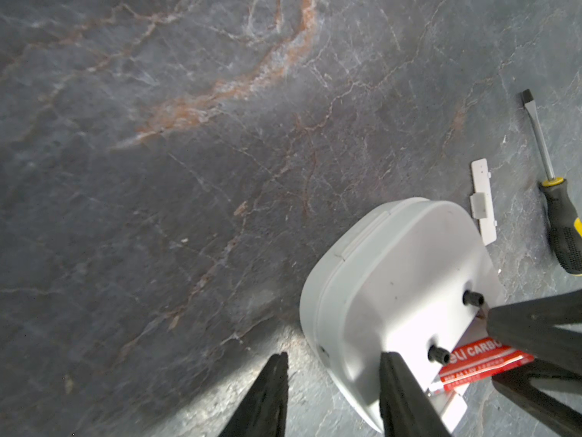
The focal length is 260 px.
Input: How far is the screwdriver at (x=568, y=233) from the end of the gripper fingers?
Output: 24.1 cm
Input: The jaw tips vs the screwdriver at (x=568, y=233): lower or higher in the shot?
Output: lower
